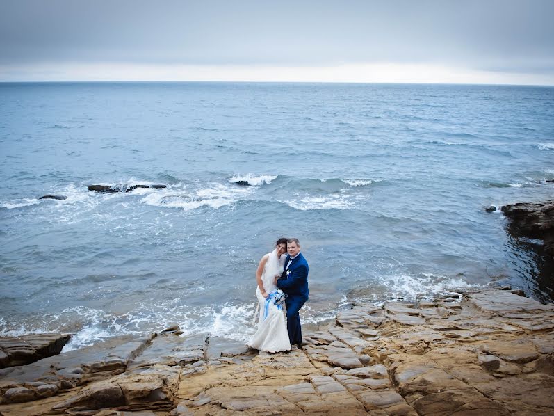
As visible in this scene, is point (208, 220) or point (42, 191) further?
point (42, 191)

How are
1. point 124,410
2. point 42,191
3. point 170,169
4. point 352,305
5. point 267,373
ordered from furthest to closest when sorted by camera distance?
point 170,169 > point 42,191 > point 352,305 > point 267,373 > point 124,410

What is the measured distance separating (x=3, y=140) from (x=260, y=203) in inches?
1740

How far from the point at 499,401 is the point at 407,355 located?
2518 millimetres

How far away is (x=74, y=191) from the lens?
90.6 feet

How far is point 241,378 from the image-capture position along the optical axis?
7201 mm

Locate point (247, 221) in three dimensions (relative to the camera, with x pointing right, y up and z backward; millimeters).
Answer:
(-1739, -783, -22245)

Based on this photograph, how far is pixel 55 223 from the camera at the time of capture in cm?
2141

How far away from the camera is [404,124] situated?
6662cm

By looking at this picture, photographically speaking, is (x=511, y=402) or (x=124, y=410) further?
(x=124, y=410)

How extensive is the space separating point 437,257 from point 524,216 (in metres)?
6.60

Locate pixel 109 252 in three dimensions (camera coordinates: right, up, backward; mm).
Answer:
(-7997, -2104, -18182)

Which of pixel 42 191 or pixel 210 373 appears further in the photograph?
pixel 42 191

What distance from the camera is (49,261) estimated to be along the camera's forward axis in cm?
1716

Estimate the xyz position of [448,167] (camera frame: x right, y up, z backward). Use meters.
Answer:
(15.77, 3.74, -35.84)

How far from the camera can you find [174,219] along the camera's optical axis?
73.5 ft

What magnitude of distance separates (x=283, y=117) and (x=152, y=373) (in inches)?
2816

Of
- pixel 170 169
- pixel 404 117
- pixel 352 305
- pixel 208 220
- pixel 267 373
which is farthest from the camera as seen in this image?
pixel 404 117

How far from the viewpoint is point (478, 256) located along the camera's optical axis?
17923 mm

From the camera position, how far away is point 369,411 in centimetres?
553

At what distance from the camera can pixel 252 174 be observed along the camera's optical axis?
32.2 m

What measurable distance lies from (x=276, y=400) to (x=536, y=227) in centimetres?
1854

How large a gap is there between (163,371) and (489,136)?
56.6 m
